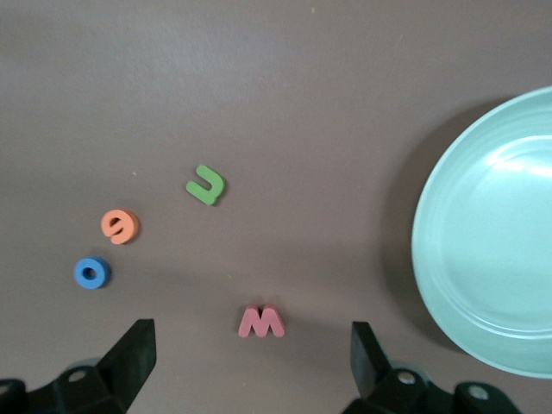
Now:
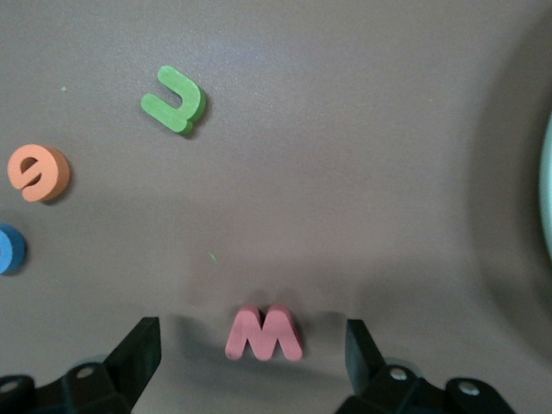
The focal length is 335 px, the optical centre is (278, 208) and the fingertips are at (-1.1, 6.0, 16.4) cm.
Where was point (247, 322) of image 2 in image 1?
[251, 315]
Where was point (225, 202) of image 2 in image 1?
[237, 243]
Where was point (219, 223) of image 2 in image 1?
[233, 256]
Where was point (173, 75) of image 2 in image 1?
[206, 171]
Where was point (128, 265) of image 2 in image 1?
[176, 281]
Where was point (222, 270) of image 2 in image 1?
[235, 284]
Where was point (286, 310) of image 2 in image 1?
[275, 307]
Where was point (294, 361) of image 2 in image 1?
[279, 337]
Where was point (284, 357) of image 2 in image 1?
[273, 335]
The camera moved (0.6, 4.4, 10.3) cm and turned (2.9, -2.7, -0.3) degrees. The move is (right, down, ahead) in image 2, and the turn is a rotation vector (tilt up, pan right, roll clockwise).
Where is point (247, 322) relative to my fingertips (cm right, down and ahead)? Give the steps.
Same point in image 1: (251, 315)
Lens distortion: small, but there's too little parallax to triangulate reliably
Depth by eye ≈ 15.4 cm
Right of the camera = (x - centre x) × depth / focal length = (247 - 278) × 15.4 / 335 = -1.4 cm
Down from the camera = (y - centre y) × depth / focal length = (322 - 208) × 15.4 / 335 = 5.2 cm
Offset = (right, down, depth) - fingertips = (-1.4, 5.2, 15.4) - (-1.1, 6.0, 16.4) = (-0.3, -0.8, -1.0) cm
Would closing now pinch that exact spot? yes
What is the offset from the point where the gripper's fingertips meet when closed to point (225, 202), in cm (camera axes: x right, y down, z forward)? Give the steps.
Same point in image 1: (237, 243)
Lens distortion: small
Corrected for the turn = (237, 243) rotated by (-2.9, 2.7, 0.3) degrees = (253, 260)
Disparity in y = 260 - 202 = 58 px
Pixels from centre = 260 - 208 = 52 px
Depth = (focal length × move down - pixels from centre × move ahead) / disparity = (335 × 4.4 - 52 × 10.3) / 58 = (1474 - 535.6) / 58 = 938.4 / 58 = 16.2 cm
Right of the camera = (x - centre x) × depth / focal length = (225 - 278) × 16.2 / 335 = -2.6 cm
Down from the camera = (y - centre y) × depth / focal length = (202 - 208) × 16.2 / 335 = -0.3 cm
Offset = (right, down, depth) - fingertips = (-2.6, -0.3, 16.2) - (-1.1, 6.0, 16.4) = (-1.5, -6.3, -0.2) cm
Would closing now pinch that exact spot? no
